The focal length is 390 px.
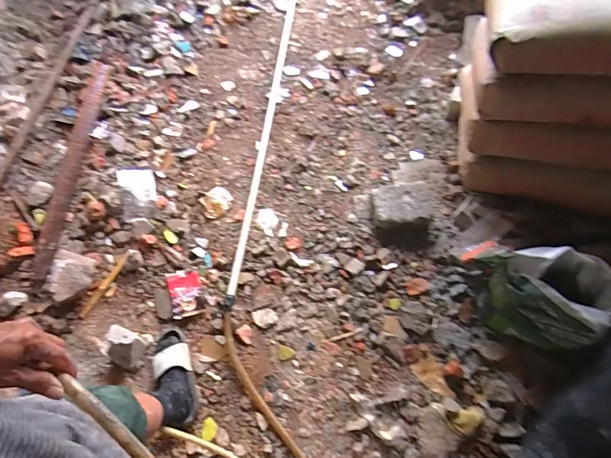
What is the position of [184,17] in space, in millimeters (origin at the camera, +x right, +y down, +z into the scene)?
(-607, -1062, 2008)

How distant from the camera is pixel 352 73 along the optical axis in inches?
72.25

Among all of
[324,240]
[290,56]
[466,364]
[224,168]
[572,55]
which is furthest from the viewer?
[290,56]

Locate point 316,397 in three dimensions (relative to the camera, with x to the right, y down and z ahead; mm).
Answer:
(33, 494, 1140)

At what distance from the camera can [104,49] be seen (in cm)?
184.8

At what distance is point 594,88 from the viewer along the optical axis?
1033mm

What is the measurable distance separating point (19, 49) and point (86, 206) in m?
1.058

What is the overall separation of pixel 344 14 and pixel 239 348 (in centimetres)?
179.3

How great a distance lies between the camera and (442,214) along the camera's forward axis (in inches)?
55.84

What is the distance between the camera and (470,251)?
4.061 ft

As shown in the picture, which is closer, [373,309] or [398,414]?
[398,414]

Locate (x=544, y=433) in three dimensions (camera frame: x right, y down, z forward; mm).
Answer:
(638, 546, 1031)

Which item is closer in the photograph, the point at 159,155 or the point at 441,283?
the point at 441,283

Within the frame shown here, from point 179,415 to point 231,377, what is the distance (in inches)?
6.92

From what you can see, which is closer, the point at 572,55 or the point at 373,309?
the point at 572,55

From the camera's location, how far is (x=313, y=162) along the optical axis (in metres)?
1.569

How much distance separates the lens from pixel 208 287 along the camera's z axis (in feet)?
4.268

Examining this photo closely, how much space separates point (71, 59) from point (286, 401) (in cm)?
174.8

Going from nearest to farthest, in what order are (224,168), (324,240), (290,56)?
(324,240) < (224,168) < (290,56)

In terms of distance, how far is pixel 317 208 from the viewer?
1.447m

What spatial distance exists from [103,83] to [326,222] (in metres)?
1.174

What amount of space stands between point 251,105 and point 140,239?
29.73 inches

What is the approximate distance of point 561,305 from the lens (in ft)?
3.417
